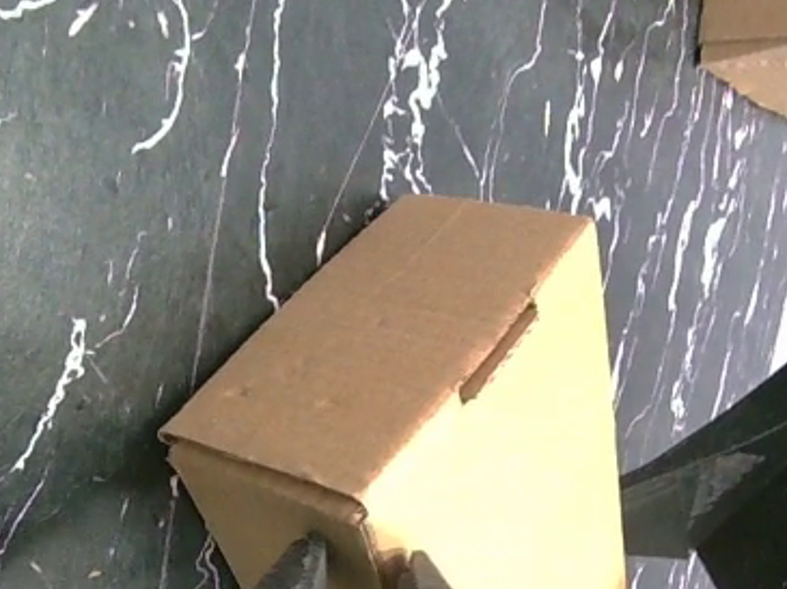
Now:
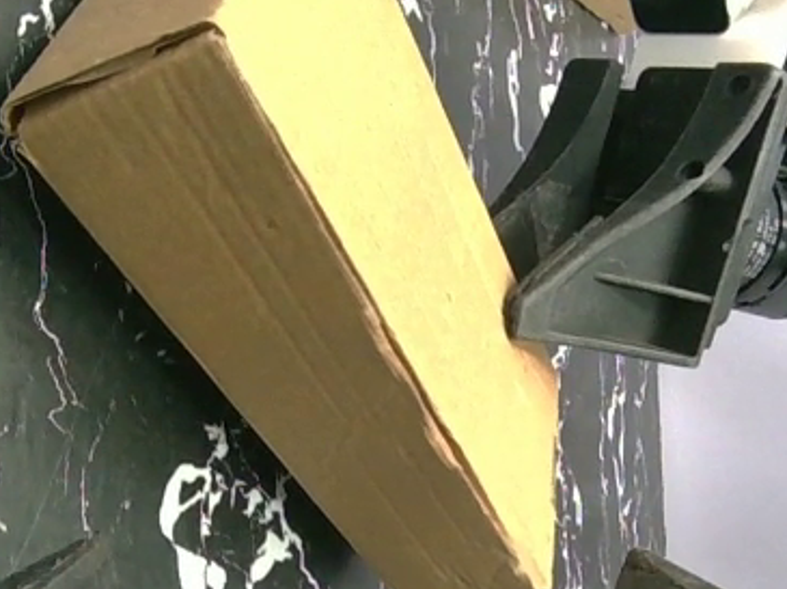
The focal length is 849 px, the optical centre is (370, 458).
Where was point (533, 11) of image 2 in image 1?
[723, 147]
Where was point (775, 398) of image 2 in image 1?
out of view
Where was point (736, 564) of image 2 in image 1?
out of view
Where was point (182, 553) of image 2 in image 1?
out of view
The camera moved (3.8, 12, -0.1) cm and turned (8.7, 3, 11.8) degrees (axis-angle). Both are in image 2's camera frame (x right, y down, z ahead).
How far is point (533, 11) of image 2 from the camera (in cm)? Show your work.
Match in image 1: (723, 147)
Lens distortion: small
With the camera's turn undone = (723, 147) rotated by (-8.7, -3, -11.8) degrees = (604, 234)
Parallax in y = 234 - 11 = 223 px
Pixels from centre = 234 - 458 = -224 px
Depth = (focal length * move down - pixels from centre * move ahead) / parallax = (849 * 12 - (-224) * (-0.1)) / 223 = (10188 - 22.4) / 223 = 10165.6 / 223 = 45.6 cm
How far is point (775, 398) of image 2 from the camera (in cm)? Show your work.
Match in image 1: out of view, so can't triangulate
Depth by eye ~ 66.6 cm
